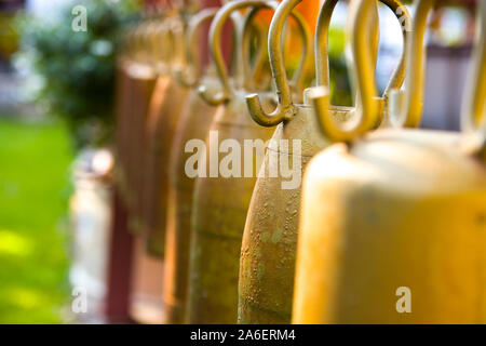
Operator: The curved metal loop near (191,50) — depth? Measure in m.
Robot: 2.172 m
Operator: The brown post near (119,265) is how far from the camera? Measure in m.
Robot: 3.783 m
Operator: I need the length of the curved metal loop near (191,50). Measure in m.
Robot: 0.133 m
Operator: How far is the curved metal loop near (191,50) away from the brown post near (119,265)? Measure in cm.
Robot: 170.1 cm
